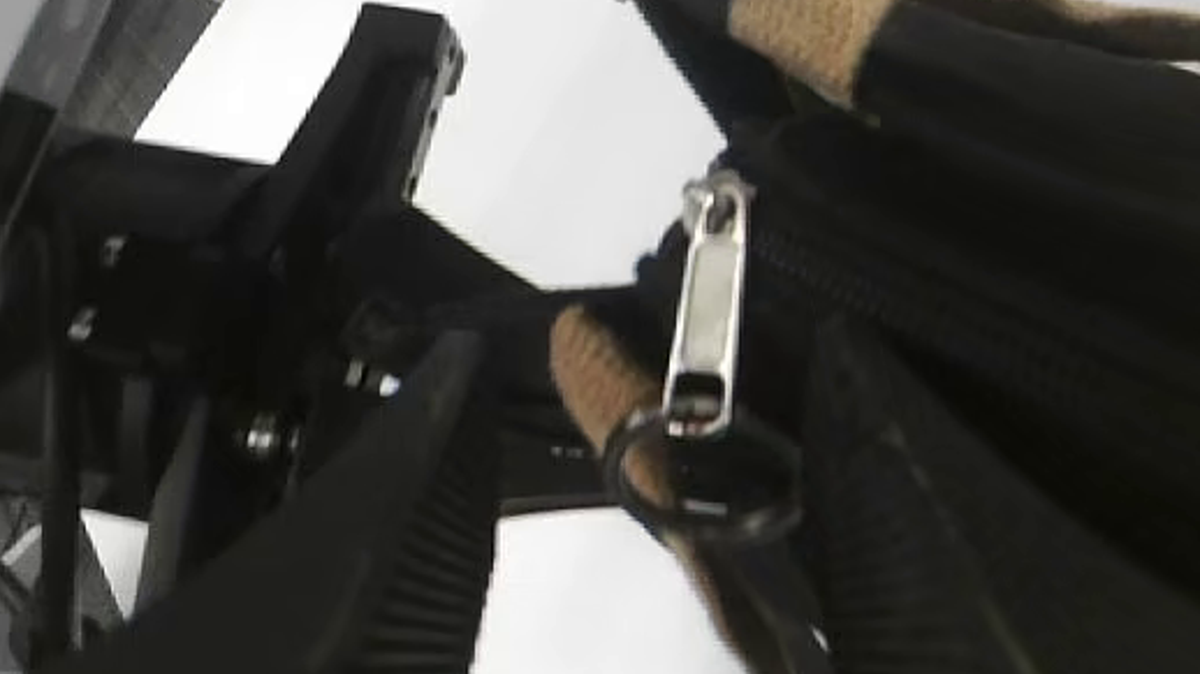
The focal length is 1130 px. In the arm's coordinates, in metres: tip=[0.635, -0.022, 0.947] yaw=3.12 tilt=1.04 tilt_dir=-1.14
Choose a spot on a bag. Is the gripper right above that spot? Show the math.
Bag: at (994, 404)
Spot straight below the gripper: (1127, 581)
Offset right in the image ≈ 0.035 m (as if seen from straight overhead; perspective puts the point's pixel left of the landing spot)
Offset up in the image ≈ -0.002 m
Image right, in the arm's axes = (cos(yaw), sin(yaw)) = (cos(3.12), sin(3.12)) = (-1.000, 0.022)
Image up, in the arm's axes = (-sin(yaw), cos(yaw)) = (-0.022, -1.000)
Move = offset right * image right + offset up * image up = 0.035 * (-1.000, 0.022) + (-0.002) * (-0.022, -1.000) = (-0.035, 0.003) m
Goal = tip + move = (0.635, -0.022) + (-0.035, 0.003) = (0.600, -0.019) m
Length of the move = sqrt((-0.035)^2 + 0.003^2) = 0.035 m
Lined up (within 0.02 m)? 0.035 >= 0.02, so no
